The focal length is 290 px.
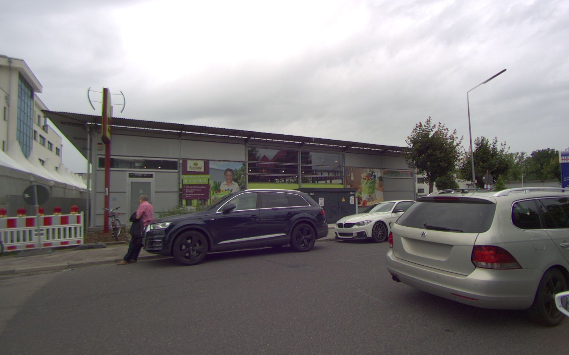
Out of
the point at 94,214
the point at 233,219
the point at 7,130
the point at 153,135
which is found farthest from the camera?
the point at 7,130

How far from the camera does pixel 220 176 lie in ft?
54.2

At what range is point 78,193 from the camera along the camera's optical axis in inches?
1300

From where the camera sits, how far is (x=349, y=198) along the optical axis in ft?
53.9

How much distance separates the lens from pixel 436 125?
20516 mm

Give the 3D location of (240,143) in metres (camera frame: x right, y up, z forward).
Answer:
(-2.75, 2.04, 17.24)

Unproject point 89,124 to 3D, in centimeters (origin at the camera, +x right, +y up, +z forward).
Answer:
(-917, 248, 1356)

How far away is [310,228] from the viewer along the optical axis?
825 centimetres

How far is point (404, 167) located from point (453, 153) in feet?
13.5

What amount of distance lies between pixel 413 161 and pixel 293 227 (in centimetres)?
1597

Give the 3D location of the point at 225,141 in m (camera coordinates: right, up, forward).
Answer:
(-3.51, 2.10, 16.81)

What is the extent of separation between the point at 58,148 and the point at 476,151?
213 ft

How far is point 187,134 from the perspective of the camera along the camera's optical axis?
15.8 meters

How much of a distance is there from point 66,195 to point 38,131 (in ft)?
83.1

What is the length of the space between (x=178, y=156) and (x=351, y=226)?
33.0 feet

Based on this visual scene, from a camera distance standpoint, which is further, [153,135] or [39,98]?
[39,98]

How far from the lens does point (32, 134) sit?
38.7 meters

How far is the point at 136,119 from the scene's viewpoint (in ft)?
46.9

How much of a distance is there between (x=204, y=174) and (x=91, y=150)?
17.4 ft

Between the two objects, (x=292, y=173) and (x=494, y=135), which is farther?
(x=494, y=135)

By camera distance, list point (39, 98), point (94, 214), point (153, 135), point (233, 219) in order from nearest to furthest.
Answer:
point (233, 219) → point (94, 214) → point (153, 135) → point (39, 98)

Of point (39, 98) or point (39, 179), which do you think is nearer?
point (39, 179)

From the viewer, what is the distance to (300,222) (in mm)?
7977
